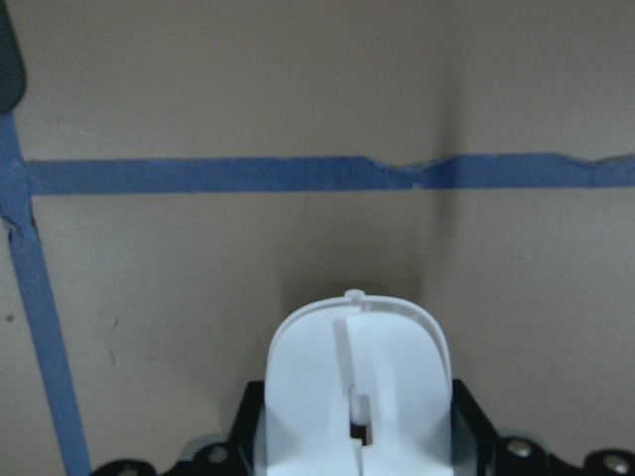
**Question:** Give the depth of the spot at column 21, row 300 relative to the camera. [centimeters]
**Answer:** Around 14.5 cm.

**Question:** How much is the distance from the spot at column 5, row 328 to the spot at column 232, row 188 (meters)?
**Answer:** The distance is about 0.089 m.

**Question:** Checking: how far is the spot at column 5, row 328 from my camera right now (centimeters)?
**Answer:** It's about 14.8 cm away.

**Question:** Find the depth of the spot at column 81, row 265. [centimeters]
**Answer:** That's 14.1 cm.

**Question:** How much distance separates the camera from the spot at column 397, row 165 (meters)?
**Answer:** Close to 0.130 m.

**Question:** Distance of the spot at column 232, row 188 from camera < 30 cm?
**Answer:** Yes.

